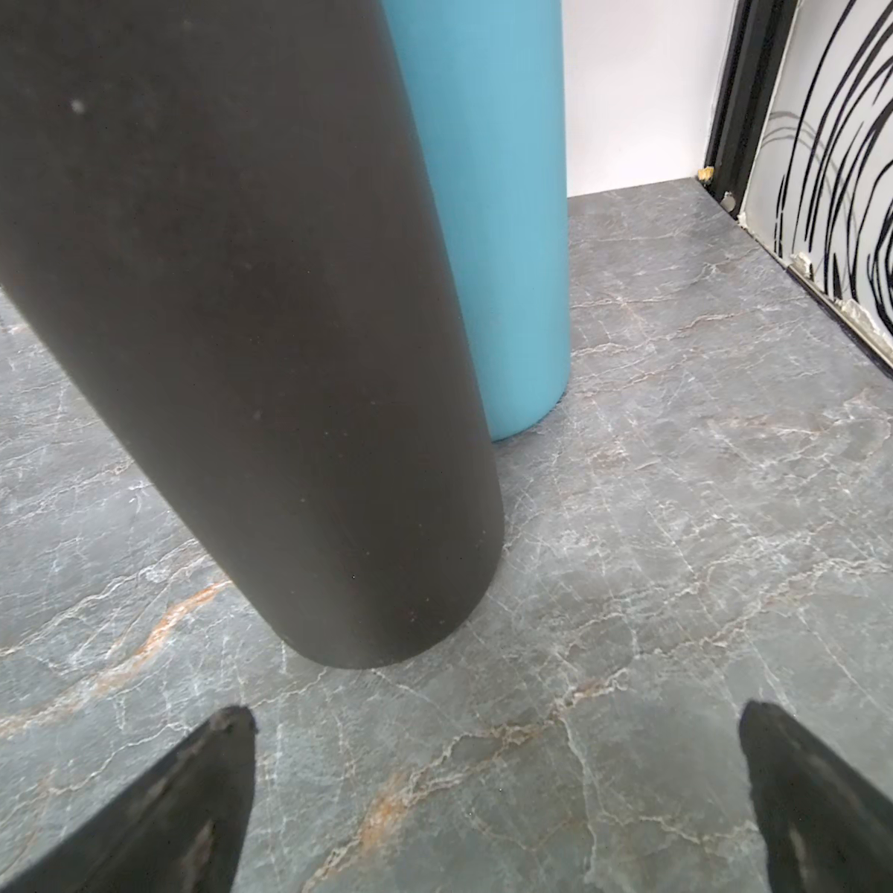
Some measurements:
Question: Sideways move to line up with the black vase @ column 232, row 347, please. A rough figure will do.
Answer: Around 2 inches left.

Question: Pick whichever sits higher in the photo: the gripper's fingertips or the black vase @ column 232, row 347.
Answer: The black vase @ column 232, row 347 is higher in the photo.

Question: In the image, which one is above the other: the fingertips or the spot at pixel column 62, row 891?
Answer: In the image, the fingertips are above the spot at pixel column 62, row 891.

